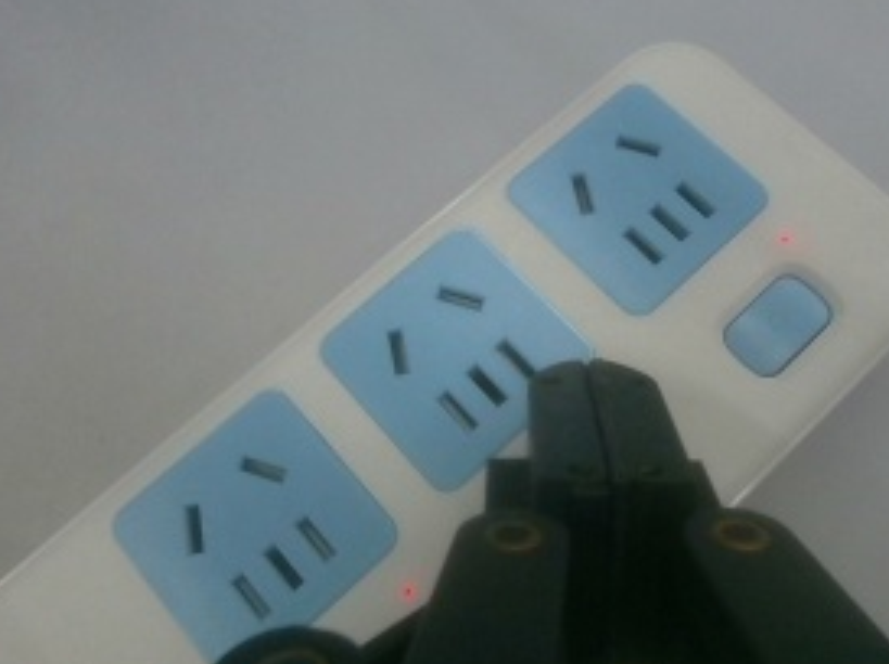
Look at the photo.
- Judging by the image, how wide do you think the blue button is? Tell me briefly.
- The blue button: about 0.011 m.
